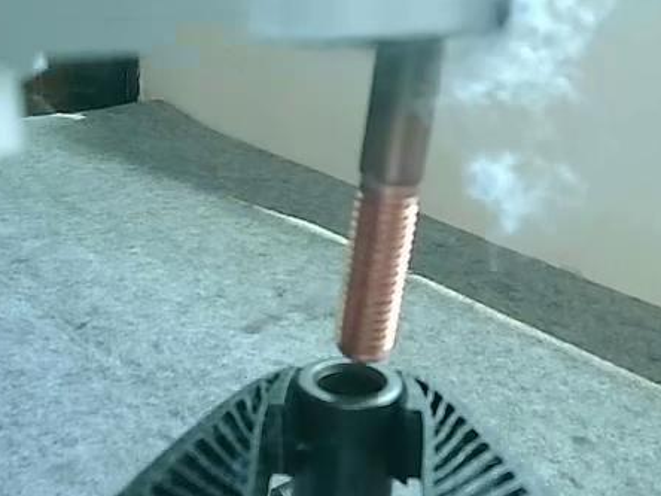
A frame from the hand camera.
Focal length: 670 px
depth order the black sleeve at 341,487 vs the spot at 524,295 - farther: spot at 524,295
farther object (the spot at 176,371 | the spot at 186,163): spot at 186,163
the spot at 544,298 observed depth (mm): 454
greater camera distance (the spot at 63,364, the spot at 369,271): spot at 63,364
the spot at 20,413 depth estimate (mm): 319
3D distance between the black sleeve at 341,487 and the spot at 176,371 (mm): 259
